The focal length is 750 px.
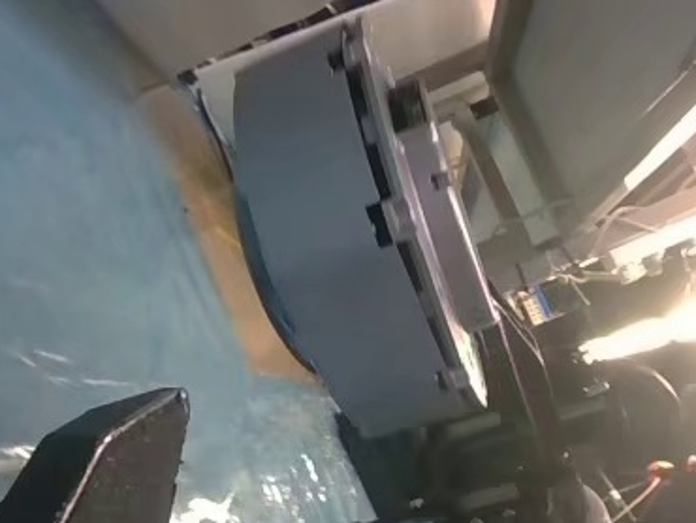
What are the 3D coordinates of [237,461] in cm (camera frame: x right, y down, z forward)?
(-6.7, 12.3, 44.2)

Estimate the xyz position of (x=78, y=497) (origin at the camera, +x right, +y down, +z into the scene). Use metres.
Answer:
(-0.026, 0.022, 0.068)

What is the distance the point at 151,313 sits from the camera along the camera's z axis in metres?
0.430

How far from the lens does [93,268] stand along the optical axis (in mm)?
374

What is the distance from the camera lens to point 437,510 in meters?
0.209

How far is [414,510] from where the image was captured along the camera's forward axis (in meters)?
0.213

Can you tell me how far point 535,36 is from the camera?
878 millimetres

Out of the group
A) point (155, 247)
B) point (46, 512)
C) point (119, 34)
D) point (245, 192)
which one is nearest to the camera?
point (46, 512)

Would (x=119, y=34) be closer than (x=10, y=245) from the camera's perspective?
No

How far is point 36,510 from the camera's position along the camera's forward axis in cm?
6.7

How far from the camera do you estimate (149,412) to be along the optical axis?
0.091 m

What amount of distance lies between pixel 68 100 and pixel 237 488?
26.3cm

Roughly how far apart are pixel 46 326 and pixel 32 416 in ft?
0.186

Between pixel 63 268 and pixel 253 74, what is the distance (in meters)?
0.237

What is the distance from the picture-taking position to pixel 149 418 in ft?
0.298

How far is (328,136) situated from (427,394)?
51mm

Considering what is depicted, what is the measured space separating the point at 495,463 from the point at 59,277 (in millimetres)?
219

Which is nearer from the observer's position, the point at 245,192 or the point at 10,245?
the point at 245,192

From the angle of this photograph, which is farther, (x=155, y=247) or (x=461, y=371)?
(x=155, y=247)

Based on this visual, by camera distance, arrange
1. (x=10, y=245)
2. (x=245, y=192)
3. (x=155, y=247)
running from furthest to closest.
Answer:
(x=155, y=247)
(x=10, y=245)
(x=245, y=192)

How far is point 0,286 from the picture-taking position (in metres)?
0.274

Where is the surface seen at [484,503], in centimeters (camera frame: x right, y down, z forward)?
(3.9, 6.9, 20.4)

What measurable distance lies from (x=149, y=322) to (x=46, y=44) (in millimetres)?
202
